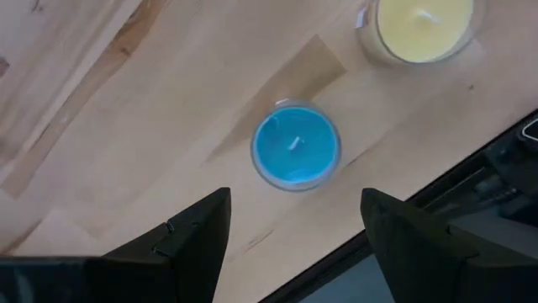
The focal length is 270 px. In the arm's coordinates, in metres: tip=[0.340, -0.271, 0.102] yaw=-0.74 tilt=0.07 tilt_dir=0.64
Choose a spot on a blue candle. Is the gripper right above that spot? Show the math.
Blue candle: pixel (296, 145)
Where the gripper would land: (286, 159)
Offset right in the image ~ 0.005 m
Offset up in the image ~ 0.009 m
Image right, in the arm's axes = (cos(yaw), sin(yaw)) = (cos(-0.74), sin(-0.74)) = (0.738, -0.674)
Image up, in the arm's axes = (-sin(yaw), cos(yaw)) = (0.674, 0.738)
Move = offset right * image right + offset up * image up = 0.005 * (0.738, -0.674) + 0.009 * (0.674, 0.738) = (0.010, 0.003) m
Target = tip + move = (0.340, -0.271) + (0.010, 0.003) = (0.350, -0.268) m
Distance to move = sqrt(0.010**2 + 0.003**2) = 0.010 m
Lined up (within 0.02 m)? 0.010 < 0.02, so yes
